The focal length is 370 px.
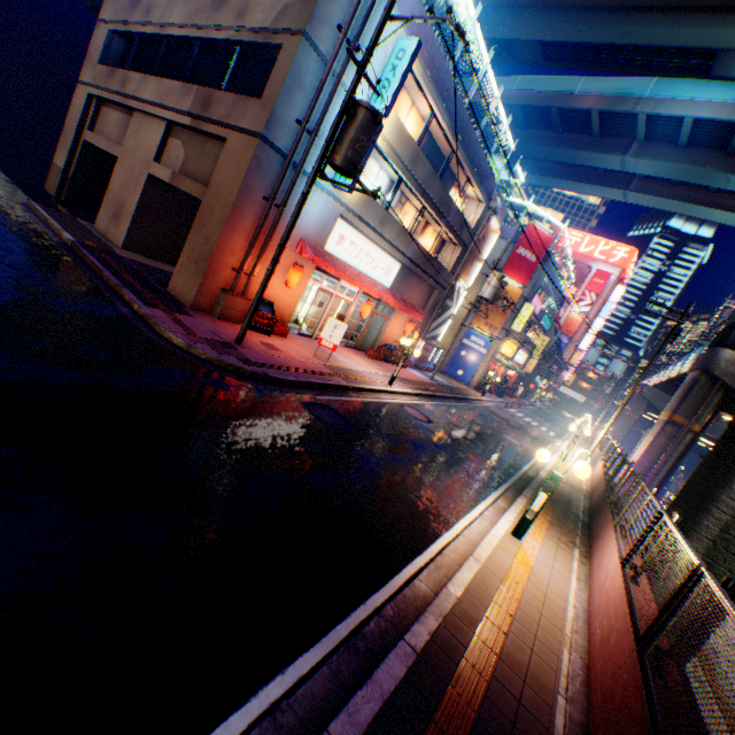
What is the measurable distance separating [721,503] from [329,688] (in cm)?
1116

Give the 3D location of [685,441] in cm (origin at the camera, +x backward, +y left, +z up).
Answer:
(-2045, -1767, -412)

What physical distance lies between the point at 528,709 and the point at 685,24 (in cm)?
3236

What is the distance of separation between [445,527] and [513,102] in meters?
40.6

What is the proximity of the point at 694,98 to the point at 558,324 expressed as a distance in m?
44.1

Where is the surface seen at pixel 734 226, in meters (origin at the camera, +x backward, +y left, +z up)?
(-32.44, -32.39, 12.42)

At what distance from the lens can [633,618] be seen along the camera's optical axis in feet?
15.1

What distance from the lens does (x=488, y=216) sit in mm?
23641

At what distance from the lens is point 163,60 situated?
1597 cm

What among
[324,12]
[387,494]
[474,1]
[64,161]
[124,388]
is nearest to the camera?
[124,388]

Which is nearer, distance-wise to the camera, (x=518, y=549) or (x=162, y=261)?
(x=518, y=549)

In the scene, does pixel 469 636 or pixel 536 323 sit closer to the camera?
pixel 469 636

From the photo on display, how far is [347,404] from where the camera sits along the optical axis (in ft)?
37.8

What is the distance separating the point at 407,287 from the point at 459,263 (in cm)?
531

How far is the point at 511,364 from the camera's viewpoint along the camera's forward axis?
3881cm

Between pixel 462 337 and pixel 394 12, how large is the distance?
21595mm

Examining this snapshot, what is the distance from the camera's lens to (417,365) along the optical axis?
26188mm

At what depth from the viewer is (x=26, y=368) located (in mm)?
5547

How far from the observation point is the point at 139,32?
16.0 metres

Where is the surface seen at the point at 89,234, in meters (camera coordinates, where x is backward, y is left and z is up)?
(-14.83, 11.24, 5.35)

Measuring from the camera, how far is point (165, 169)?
46.7 feet

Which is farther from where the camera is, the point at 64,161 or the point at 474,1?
the point at 474,1

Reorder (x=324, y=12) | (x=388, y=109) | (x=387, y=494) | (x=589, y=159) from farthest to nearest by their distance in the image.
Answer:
(x=589, y=159), (x=388, y=109), (x=324, y=12), (x=387, y=494)
